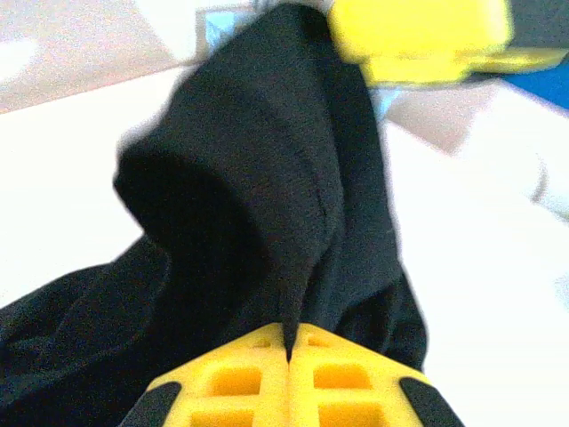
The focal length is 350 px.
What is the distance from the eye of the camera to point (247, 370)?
7.1cm

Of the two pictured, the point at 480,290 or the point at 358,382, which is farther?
the point at 480,290

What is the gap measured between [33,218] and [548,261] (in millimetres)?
619

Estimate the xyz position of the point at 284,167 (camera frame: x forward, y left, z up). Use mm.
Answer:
(84, 0, 11)

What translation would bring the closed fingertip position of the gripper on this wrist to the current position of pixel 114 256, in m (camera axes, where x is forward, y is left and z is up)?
(0.223, 0.157, -0.005)

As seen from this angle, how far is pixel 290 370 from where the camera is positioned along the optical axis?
0.221 ft

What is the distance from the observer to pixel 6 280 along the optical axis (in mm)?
278

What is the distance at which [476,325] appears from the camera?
14.39 inches

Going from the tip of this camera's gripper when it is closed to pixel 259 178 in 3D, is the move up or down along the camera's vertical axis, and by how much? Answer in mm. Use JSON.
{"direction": "up", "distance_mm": 43}

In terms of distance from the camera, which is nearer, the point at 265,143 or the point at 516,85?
the point at 265,143

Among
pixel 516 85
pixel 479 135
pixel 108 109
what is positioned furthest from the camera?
pixel 479 135

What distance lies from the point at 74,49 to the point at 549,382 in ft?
2.187

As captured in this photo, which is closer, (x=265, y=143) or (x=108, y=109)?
(x=265, y=143)

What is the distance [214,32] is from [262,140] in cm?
55.6

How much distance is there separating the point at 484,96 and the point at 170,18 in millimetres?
529

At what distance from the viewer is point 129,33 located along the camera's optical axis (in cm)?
50.7

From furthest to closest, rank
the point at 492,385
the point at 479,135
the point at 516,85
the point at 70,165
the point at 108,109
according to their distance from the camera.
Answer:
the point at 479,135
the point at 516,85
the point at 108,109
the point at 70,165
the point at 492,385

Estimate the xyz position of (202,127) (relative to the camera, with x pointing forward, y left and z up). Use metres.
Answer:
(0.086, 0.020, 0.021)

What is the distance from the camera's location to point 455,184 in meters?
0.552

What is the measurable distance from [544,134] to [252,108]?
650 millimetres

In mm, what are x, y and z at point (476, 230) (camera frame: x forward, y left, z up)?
(482, -265, -25)

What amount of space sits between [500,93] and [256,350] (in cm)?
64.7

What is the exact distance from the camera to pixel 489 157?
62.3cm

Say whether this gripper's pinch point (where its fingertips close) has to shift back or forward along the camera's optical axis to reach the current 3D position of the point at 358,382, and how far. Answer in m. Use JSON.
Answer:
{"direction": "back", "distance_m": 0.022}

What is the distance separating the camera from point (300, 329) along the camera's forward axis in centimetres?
8.6

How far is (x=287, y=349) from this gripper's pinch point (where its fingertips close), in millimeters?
18

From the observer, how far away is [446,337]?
1.133 ft
